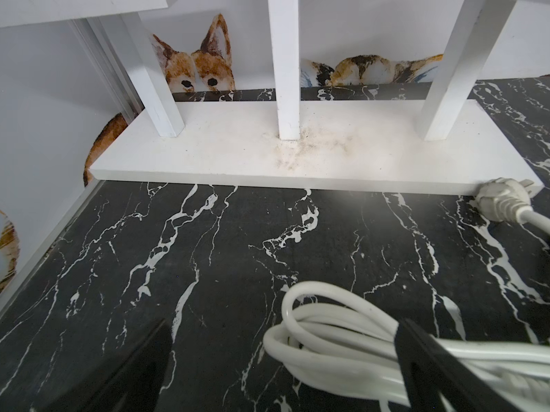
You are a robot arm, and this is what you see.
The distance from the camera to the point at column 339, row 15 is 13.1 in.
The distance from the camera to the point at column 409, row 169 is 8.9 in.
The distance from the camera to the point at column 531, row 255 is 6.9 in.
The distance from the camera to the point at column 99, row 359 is 6.6 in.
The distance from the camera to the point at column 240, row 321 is 6.8 in.
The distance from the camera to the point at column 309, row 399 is 5.5 in.
